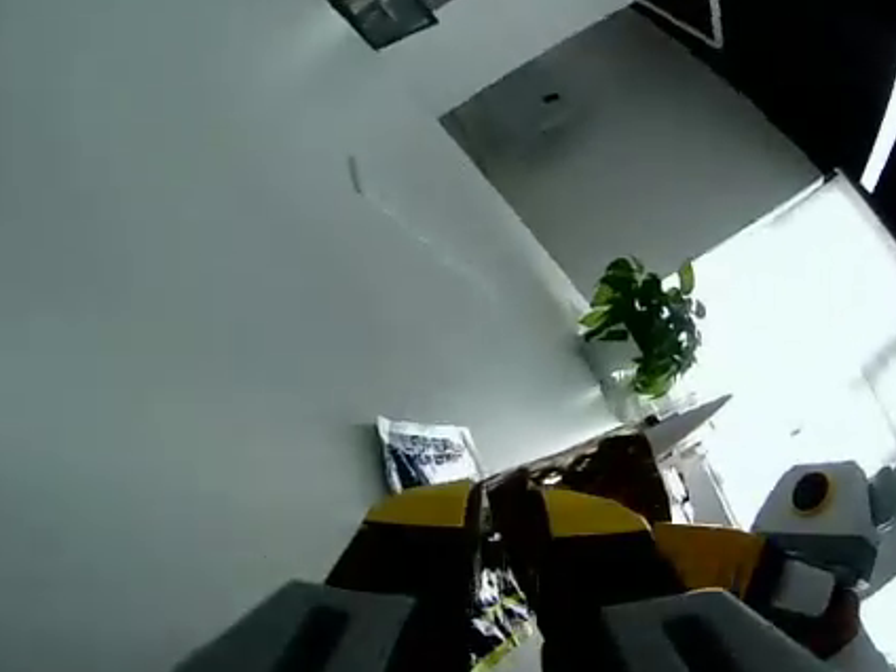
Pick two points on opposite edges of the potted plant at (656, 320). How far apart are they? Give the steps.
Real size ≈ 33.6 cm
Edges: (606, 270), (695, 359)
Size in pixels = sqrt((695 - 606)^2 + (359 - 270)^2) = 126 px
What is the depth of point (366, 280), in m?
0.317
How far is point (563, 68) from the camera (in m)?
3.485
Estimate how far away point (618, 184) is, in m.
2.972
